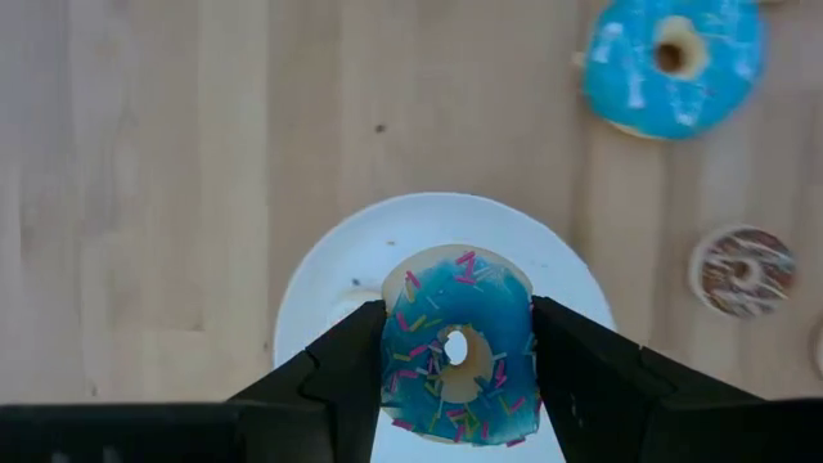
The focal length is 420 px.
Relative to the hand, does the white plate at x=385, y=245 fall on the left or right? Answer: Easy: left.
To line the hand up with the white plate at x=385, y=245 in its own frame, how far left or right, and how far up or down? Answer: The sideways and vertical offset from the gripper's axis to the white plate at x=385, y=245 is 2.9 cm left and 3.6 cm down.
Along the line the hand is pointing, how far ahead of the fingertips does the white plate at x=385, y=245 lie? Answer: About 14.1 cm.
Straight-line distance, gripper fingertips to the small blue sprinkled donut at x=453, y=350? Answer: Around 1.9 cm to the small blue sprinkled donut at x=453, y=350.
